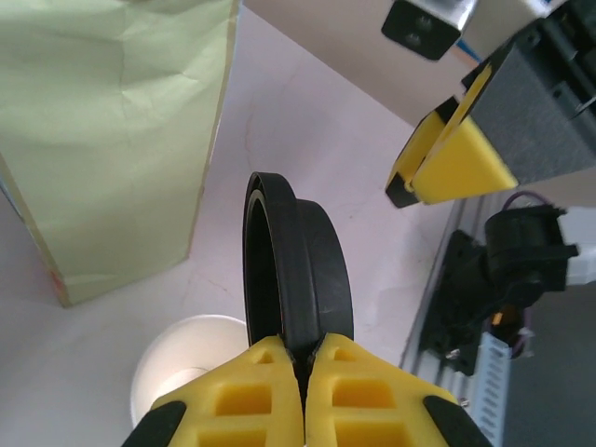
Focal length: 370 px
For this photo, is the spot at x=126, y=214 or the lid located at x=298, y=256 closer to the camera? The lid located at x=298, y=256.
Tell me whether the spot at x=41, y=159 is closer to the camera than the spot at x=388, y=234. Yes.
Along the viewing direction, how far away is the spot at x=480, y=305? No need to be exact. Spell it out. Forty-two centimetres.
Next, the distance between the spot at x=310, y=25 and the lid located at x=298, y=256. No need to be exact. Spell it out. Sixty-seven centimetres.
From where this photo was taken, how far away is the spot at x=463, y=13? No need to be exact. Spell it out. Nineteen centimetres.
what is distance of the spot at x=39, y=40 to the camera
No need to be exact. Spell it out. Twelve centimetres.
